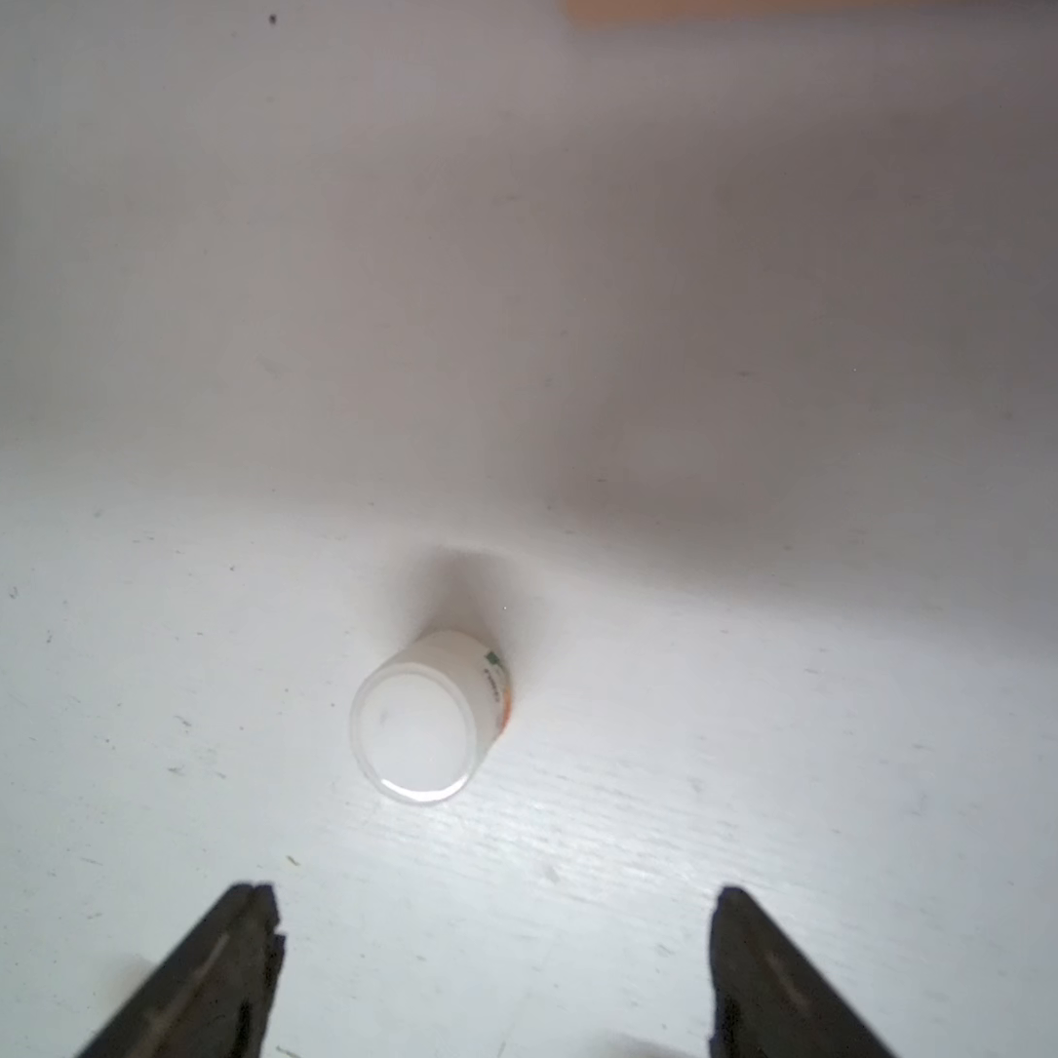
Prompt: Looking at the white can, how wide is it? A rough figure will do.
Response: 32 mm

Prompt: The white can — depth? A rough figure will do.
Response: 154 mm

